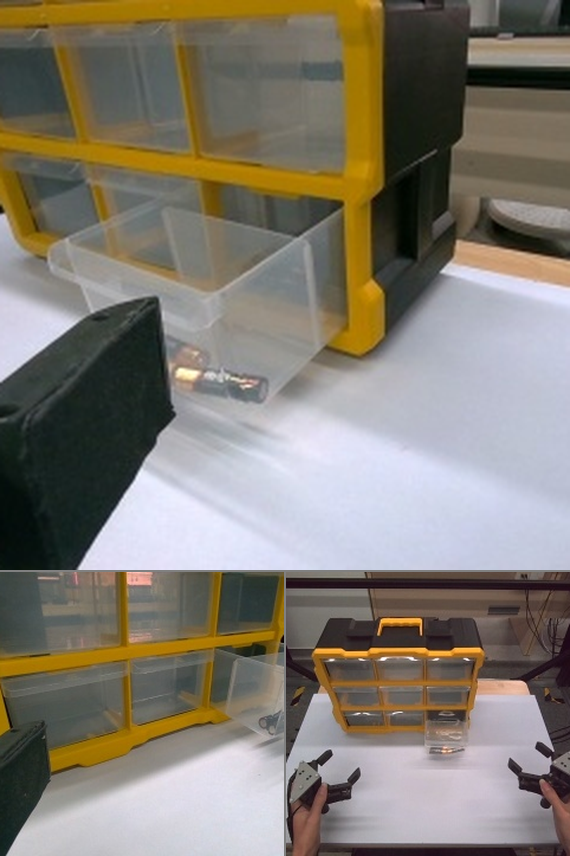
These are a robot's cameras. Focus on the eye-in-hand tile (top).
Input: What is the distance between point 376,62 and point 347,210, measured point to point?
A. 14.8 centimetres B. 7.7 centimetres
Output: B.
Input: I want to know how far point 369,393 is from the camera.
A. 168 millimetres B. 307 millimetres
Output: B.
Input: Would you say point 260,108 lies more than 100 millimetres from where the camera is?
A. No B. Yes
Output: B.
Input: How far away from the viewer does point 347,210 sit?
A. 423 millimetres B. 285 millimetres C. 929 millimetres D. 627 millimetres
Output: B.
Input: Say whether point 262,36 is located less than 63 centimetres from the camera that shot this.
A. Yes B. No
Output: A.
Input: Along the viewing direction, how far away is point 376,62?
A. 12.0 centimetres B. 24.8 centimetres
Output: B.
